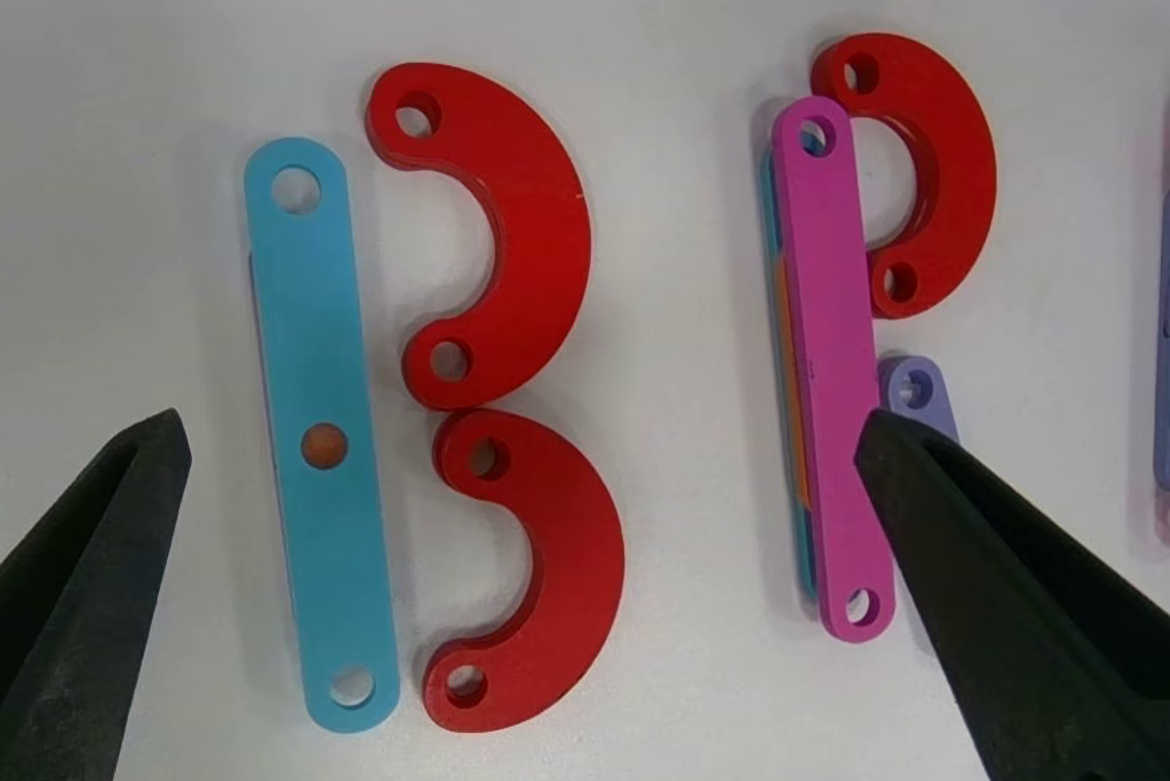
In the camera image, the red hook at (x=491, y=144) is absent from which side of the pink bar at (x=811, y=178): left or right?
Right.
To drag the red hook away from the pink bar, should I pull it leftward in the picture?
Yes.
